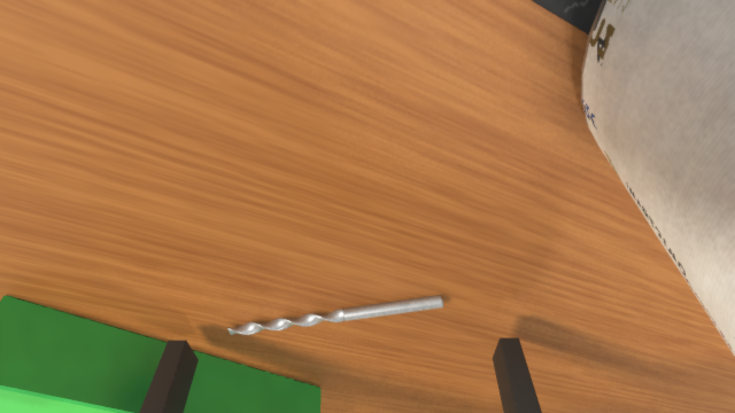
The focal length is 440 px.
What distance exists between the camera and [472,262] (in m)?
0.113

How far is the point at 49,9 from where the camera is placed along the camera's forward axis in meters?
0.065

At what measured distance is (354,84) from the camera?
2.98 inches

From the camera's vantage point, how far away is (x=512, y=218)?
0.335 feet

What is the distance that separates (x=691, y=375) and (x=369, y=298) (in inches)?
5.49

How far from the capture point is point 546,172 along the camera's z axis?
0.092m

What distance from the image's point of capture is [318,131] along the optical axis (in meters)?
0.082

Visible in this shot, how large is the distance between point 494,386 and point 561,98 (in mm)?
129

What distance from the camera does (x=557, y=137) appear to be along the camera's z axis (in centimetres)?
8.6

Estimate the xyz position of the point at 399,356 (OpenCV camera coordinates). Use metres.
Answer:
(0.011, 0.051, 0.150)

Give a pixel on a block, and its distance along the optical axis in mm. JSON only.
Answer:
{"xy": [120, 369], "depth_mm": 123}

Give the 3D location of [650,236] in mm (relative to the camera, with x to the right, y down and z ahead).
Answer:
(69, 7, 109)

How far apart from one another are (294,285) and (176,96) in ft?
0.194

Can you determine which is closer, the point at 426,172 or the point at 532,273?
the point at 426,172

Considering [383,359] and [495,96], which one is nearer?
[495,96]

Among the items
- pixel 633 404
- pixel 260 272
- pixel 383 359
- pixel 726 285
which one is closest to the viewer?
pixel 726 285

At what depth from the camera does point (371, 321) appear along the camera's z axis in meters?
0.133

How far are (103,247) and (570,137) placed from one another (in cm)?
10.5
